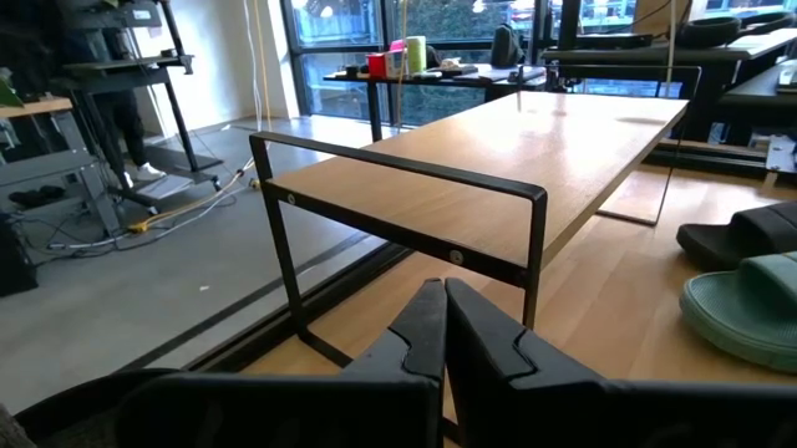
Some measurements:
Question: Between the black frame rail located at column 521, row 275 and the green slide located at column 740, row 303, which object is the farther one from the gripper's fingertips?
Answer: the green slide

Question: Left or right: which way does the black frame rail located at column 521, row 275 travel to reach the black slide located at column 760, row 234 in this shot?
Answer: right

Question: camera-relative depth of the black slide located at column 760, row 234 versus the black frame rail located at column 521, row 275: closer or farther?
Answer: farther

Question: On the screen, to get to the green slide located at column 740, row 303, which vertical direction does the black slide located at column 760, row 234 need to take?
Answer: down

